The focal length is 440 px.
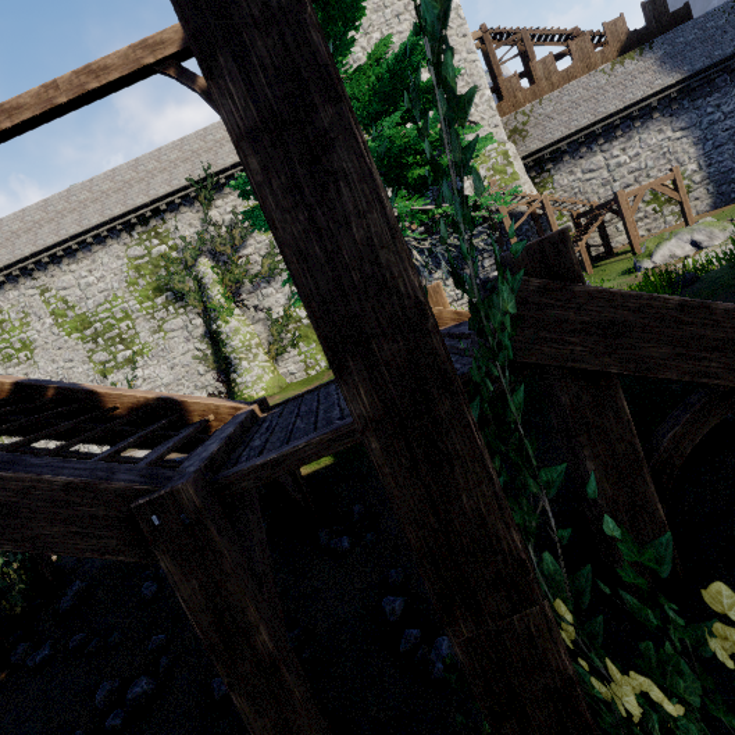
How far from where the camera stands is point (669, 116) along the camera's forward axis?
90.6 feet

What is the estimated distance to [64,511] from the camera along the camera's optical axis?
103 inches

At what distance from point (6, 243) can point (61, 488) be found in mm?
32216

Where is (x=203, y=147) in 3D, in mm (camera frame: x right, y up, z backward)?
(-9947, 13111, -27117)

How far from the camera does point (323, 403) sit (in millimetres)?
4431

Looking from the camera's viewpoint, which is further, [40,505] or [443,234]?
[40,505]

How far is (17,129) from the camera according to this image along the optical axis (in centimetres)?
643

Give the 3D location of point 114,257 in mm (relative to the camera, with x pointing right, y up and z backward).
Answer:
(-15934, 6799, -27530)

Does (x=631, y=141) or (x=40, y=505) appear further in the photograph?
(x=631, y=141)

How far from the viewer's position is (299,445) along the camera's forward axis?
2.94 metres

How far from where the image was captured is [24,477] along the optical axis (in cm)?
257

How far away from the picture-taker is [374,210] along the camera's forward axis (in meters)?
1.27

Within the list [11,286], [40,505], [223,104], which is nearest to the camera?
[223,104]

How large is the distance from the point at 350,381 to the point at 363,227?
0.44 metres

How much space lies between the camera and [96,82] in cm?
639

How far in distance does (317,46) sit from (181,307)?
97.0 ft

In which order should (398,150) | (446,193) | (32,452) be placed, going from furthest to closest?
(398,150) → (32,452) → (446,193)

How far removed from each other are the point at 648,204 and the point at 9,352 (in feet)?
134

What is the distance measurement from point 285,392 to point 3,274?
746 inches

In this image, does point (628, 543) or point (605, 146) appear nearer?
point (628, 543)

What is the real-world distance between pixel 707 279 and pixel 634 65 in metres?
27.8

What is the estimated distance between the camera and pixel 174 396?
18.5 ft

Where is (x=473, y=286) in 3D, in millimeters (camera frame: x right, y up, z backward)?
(282, 212, -1237)
